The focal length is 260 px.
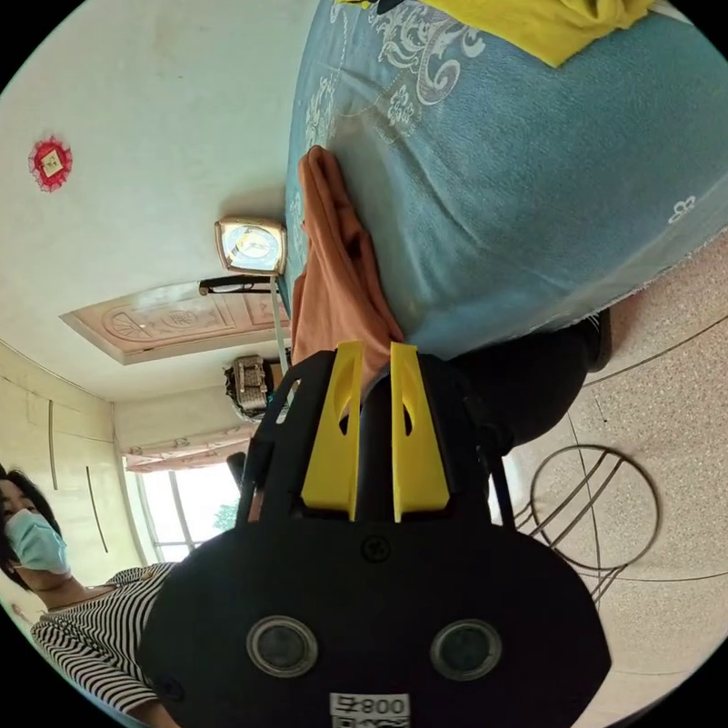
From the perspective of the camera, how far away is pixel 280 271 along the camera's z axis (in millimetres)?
1581

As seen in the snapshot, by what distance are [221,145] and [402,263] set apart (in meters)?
1.245

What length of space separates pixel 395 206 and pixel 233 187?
1.297 m

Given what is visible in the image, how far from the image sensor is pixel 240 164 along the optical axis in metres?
0.906

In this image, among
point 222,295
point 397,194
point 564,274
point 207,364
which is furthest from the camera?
point 207,364

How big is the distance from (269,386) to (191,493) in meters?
2.340

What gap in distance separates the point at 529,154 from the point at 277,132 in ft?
4.120

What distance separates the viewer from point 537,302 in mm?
178

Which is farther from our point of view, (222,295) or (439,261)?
(222,295)

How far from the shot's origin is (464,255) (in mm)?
158

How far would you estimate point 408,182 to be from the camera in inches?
7.25

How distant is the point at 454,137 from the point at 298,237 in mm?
963

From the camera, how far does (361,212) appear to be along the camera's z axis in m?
0.306

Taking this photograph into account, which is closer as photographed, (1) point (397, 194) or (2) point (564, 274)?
(2) point (564, 274)

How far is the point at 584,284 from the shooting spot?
0.467ft

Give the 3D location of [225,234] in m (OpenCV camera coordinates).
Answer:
(-0.798, -0.725, 1.225)

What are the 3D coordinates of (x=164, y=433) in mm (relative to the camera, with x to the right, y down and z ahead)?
(-3037, 1068, 3138)

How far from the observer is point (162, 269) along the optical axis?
1352 millimetres

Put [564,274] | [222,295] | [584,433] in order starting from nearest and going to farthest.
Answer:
[564,274] < [584,433] < [222,295]

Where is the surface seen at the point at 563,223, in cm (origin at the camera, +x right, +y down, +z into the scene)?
(11.1, -7.8, 10.2)

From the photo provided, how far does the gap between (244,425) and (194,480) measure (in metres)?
1.256

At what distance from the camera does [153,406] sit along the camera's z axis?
3.182 m

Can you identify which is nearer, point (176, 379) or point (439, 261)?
point (439, 261)
